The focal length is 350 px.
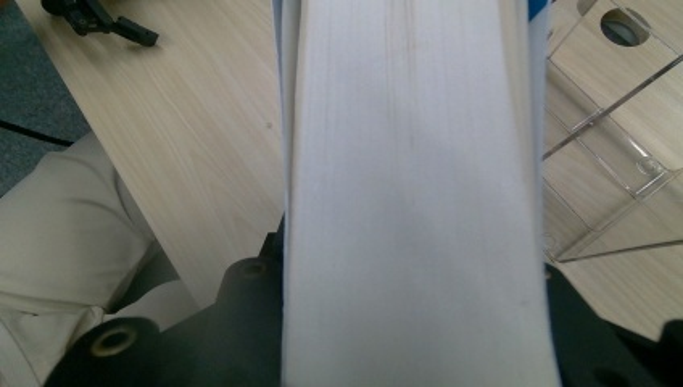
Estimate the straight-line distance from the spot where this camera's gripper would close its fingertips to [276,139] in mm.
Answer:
262

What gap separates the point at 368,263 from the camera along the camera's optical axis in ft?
0.213

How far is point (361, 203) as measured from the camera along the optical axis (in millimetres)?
68

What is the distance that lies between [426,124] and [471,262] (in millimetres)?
28

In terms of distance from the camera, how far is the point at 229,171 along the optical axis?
1.148 ft

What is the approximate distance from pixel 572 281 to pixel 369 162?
0.316 meters

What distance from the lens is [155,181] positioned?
35.2 centimetres

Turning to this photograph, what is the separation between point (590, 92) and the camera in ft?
1.157

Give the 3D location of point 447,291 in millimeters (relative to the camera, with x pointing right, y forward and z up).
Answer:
(19, 63, -18)

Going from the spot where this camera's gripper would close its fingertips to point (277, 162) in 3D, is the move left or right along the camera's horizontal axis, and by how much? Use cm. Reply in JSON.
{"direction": "left", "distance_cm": 7.2}

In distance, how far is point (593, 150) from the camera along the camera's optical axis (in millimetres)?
334

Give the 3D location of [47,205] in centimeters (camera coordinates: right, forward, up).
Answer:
(-35.4, 41.9, -1.5)

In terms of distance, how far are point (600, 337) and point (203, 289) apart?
12.38 inches

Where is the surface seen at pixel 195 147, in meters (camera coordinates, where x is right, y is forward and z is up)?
(-0.149, 0.360, 0.047)

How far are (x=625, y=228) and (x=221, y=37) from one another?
453 millimetres

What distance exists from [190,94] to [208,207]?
0.132m

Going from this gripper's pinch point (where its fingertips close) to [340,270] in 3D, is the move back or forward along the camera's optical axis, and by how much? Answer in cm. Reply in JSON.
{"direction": "back", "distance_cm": 4.7}

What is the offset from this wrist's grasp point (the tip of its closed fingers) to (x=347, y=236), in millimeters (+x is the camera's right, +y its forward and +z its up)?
(-8, -46, -2)

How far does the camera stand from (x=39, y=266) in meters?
0.404

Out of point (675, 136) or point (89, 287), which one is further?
point (89, 287)

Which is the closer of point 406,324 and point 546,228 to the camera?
point 406,324

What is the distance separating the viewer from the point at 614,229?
31.2 centimetres

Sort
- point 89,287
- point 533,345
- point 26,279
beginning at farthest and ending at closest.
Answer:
1. point 89,287
2. point 26,279
3. point 533,345

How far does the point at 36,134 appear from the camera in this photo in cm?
60.5

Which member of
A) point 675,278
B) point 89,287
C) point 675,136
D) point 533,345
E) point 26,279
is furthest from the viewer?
point 89,287

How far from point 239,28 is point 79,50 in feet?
0.614
